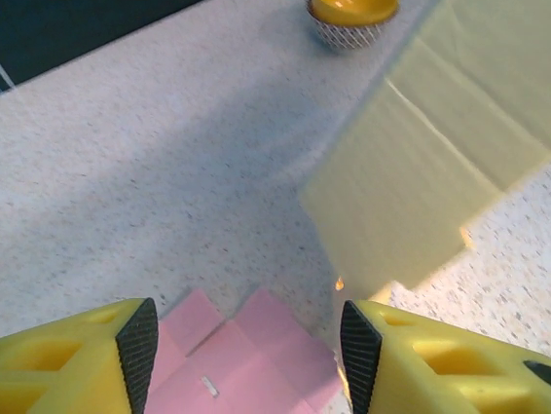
Question: What two moves in the plane perpendicular to the gripper's axis would put the TCP in line with the pink sheet located at x=263, y=370?
A) right 1 centimetre / down 20 centimetres
B) right 1 centimetre / up 20 centimetres
Answer: A

Question: What's the approach distance from the fingertips to the pink sheet located at x=263, y=370?
A) 44 centimetres
B) 82 centimetres
C) 13 centimetres
D) 24 centimetres
Answer: C

